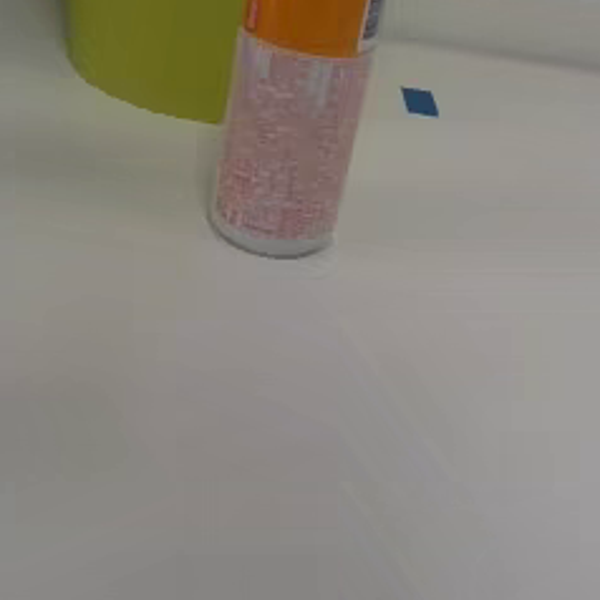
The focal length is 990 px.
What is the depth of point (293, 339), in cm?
35.2
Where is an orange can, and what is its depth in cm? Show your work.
Position in the image: (303, 74)
Opposite edges: (232, 65), (366, 92)
Size in the image = √((366 − 232)² + (92 − 65)²) = 137 px
True size ≈ 5.1 cm
Depth = focal length × true size ÷ size in the image = 990 × 5.1 ÷ 137 = 36.9 cm
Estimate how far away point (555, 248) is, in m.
0.45
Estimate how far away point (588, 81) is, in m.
0.67
